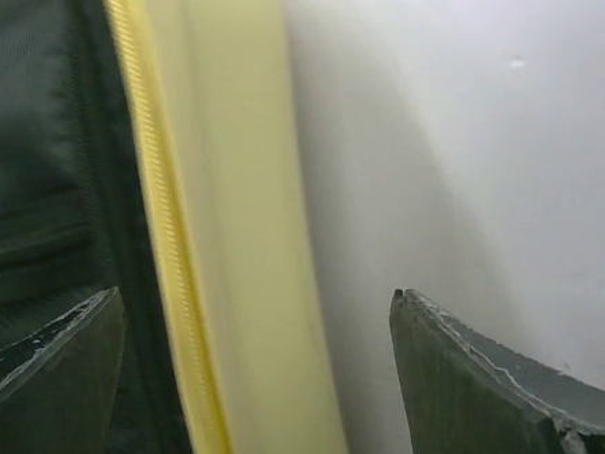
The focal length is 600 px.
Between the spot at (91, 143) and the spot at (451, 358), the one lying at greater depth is the spot at (91, 143).
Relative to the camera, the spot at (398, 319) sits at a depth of 14.3 cm.
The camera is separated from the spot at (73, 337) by 10.5 cm.
